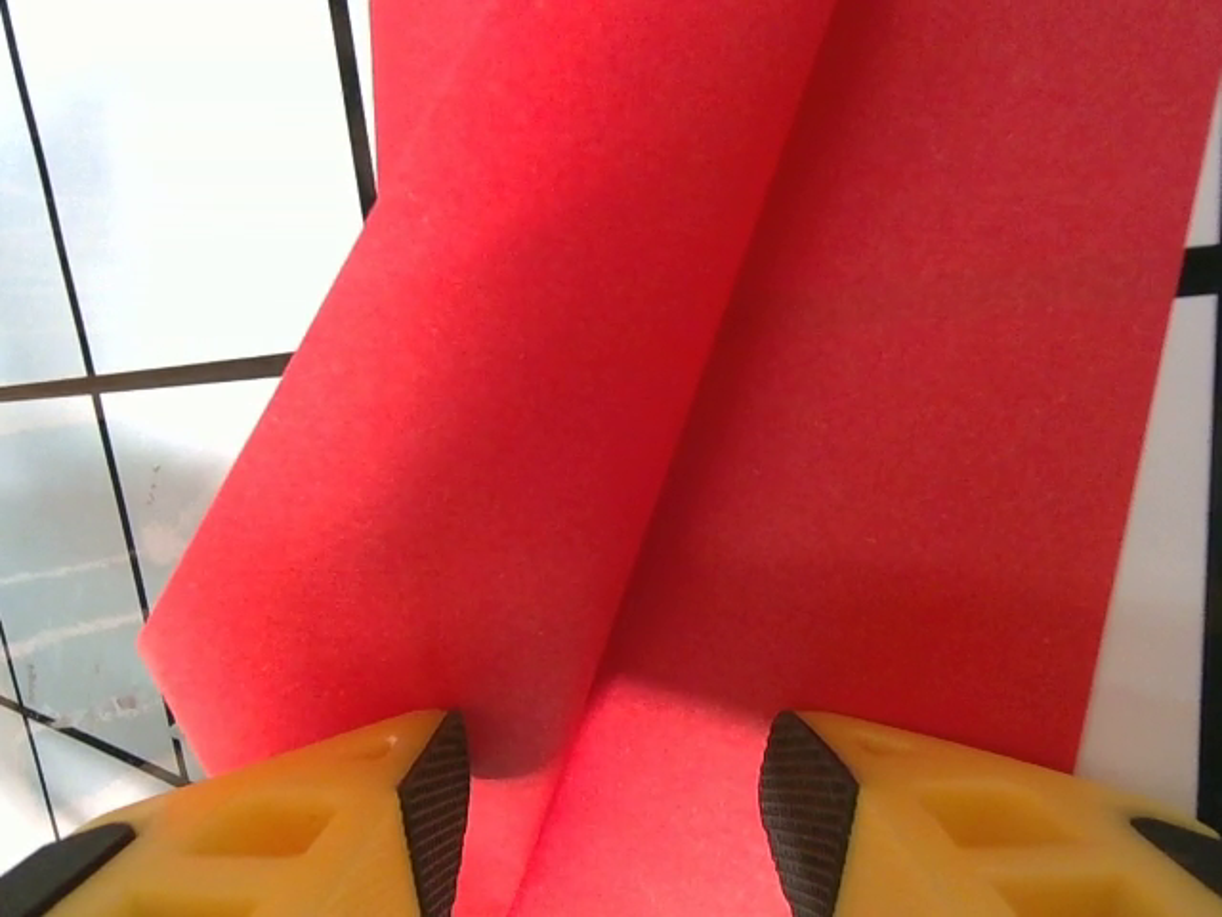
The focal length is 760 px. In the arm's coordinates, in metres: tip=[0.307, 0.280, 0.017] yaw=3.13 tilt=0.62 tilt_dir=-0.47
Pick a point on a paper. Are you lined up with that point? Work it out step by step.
Paper: pixel (631, 344)
Where the gripper would land if lowered straight down: (653, 721)
Offset right in the picture ≈ 0.002 m
Offset up in the picture ≈ 0.048 m
Picture right, in the arm's axes = (cos(yaw), sin(yaw)) = (cos(3.13), sin(3.13)) = (-1.000, 0.012)
Picture up, in the arm's axes = (-sin(yaw), cos(yaw)) = (-0.012, -1.000)
Move = offset right · picture right + offset up · picture up = 0.002 · (-1.000, 0.012) + 0.048 · (-0.012, -1.000) = (-0.003, -0.048) m
Goal = tip + move = (0.307, 0.280) + (-0.003, -0.048) = (0.304, 0.232) m
Length of the move = √((-0.003)² + (-0.048)²) = 0.048 m
Lined up (within 0.02 m)? 0.048 ≥ 0.02, so no
